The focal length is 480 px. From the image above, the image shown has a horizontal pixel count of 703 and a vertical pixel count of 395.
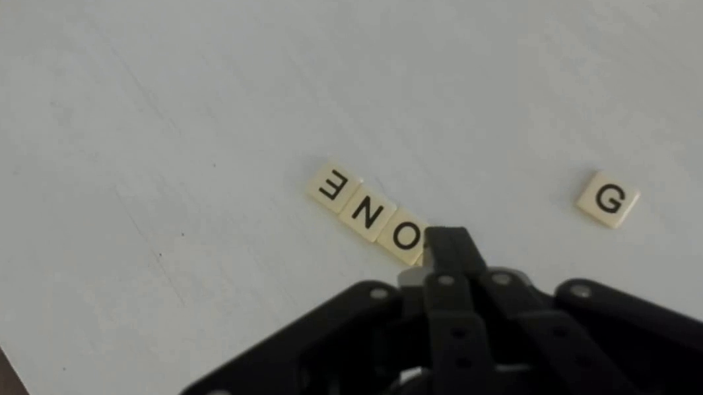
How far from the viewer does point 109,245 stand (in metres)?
0.22

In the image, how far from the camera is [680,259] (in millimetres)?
194

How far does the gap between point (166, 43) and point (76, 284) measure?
11.7cm

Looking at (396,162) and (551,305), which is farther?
(396,162)

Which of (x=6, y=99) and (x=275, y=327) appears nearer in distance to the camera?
(x=275, y=327)

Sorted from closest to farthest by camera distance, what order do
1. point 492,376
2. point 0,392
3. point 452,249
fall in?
point 492,376 < point 452,249 < point 0,392

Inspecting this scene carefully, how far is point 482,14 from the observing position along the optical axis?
0.703 feet

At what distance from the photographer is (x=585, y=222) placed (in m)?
0.20

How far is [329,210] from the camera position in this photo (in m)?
0.21

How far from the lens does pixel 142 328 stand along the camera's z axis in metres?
0.21

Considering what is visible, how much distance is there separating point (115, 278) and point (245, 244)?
0.199ft

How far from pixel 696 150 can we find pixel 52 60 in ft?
0.95

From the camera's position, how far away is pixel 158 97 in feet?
0.74

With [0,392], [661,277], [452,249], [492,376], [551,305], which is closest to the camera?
[492,376]

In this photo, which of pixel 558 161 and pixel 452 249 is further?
pixel 558 161

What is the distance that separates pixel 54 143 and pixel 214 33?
0.09 meters

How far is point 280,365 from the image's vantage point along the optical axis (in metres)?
0.10

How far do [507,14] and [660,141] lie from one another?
8.4 cm

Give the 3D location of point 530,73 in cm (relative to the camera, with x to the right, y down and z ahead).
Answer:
(7.8, -5.4, 20.9)

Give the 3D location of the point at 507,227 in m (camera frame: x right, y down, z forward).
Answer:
(0.066, 0.013, 0.203)

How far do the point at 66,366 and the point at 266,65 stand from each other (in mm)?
161

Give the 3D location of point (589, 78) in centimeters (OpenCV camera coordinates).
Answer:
(10.2, -5.1, 20.6)

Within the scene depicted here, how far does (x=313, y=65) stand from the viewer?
0.721 ft
